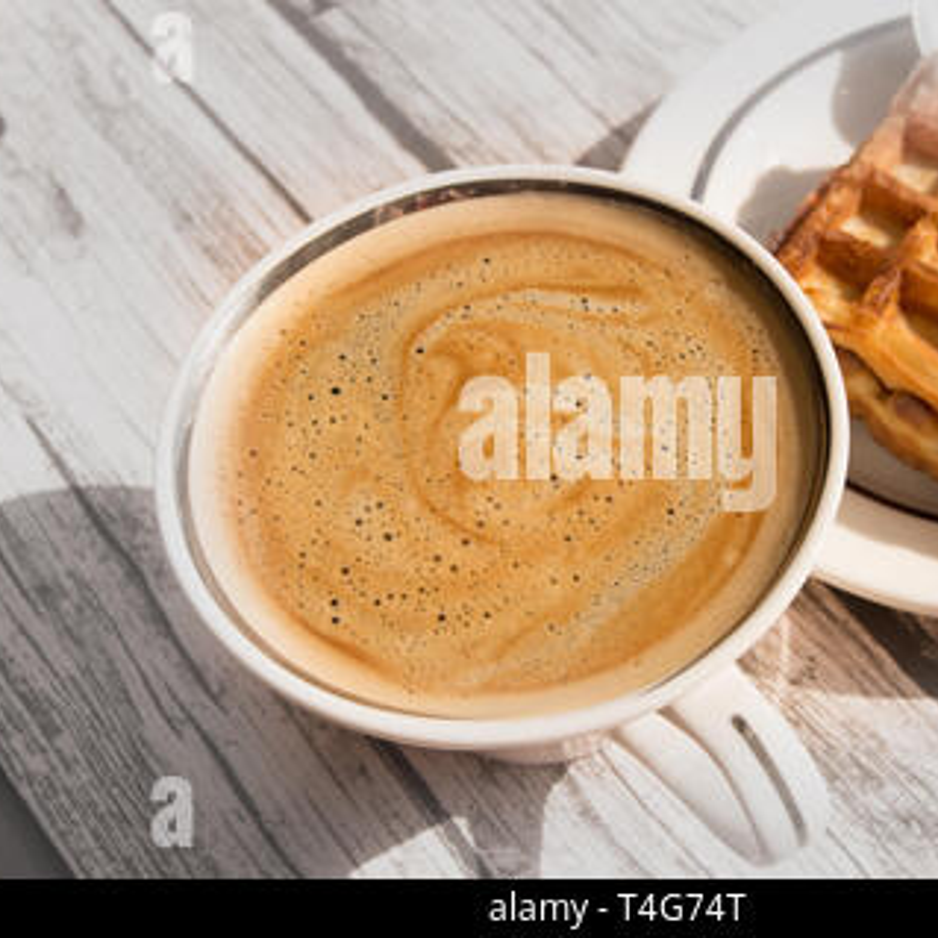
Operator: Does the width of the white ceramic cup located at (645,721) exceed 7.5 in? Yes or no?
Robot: no
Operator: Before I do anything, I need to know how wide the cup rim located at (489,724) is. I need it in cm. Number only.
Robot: 9.6
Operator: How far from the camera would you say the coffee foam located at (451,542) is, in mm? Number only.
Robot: 299
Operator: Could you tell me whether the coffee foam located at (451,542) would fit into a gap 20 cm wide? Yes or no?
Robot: yes
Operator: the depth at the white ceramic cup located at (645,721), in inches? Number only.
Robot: 11.8
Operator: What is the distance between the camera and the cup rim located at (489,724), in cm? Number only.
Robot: 28.2
